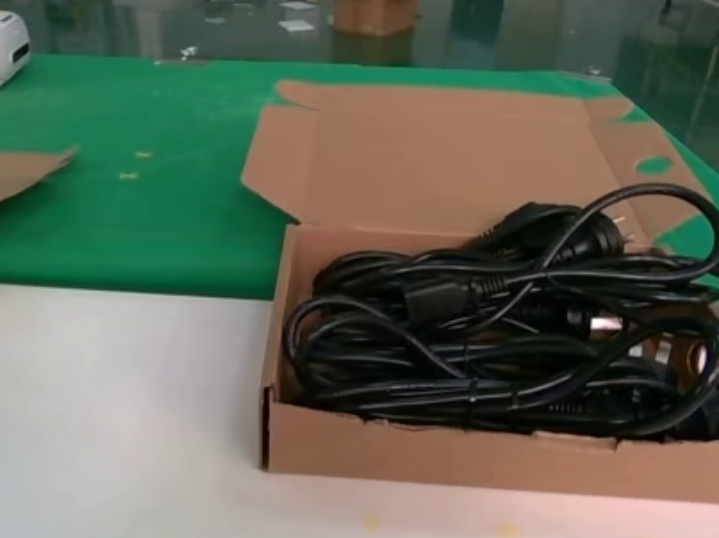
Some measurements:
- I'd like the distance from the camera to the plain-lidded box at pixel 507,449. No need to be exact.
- Around 31 cm.
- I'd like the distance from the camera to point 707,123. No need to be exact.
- Around 335 cm.
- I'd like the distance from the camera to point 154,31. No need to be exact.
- Around 418 cm.
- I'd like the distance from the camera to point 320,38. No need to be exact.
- Around 415 cm.
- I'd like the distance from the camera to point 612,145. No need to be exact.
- Around 58 cm.
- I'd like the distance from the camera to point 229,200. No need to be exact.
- Around 58 cm.
